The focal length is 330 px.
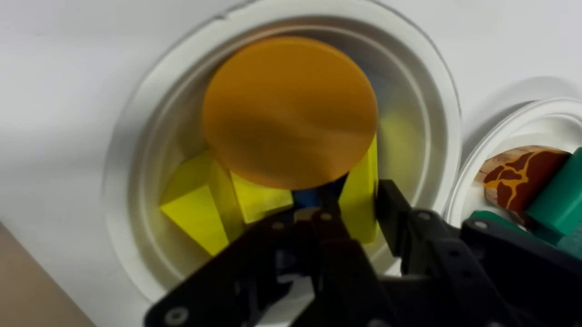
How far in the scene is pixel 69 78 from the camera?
158 mm

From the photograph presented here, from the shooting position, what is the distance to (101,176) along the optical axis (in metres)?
0.17

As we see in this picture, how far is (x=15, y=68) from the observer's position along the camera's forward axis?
0.496ft

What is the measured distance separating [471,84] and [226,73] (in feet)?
0.58

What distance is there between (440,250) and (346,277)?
0.03 m

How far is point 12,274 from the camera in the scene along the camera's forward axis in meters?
0.16

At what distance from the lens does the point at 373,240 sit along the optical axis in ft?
0.55

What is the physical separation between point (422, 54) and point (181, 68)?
9.9 cm

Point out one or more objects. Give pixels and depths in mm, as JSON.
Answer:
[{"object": "yellow block", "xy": [361, 198], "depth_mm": 162}]

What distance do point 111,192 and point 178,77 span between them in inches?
1.96

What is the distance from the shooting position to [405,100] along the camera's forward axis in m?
0.17

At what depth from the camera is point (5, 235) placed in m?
0.16

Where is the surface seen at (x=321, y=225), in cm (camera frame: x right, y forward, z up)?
(1.0, 12.3, -2.2)

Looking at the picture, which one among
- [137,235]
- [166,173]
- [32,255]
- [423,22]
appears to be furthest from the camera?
[423,22]

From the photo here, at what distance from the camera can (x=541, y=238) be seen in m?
0.26

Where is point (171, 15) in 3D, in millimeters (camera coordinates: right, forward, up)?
(-59, 162, 73)

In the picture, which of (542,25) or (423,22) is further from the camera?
(542,25)

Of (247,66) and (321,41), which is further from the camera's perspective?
(321,41)
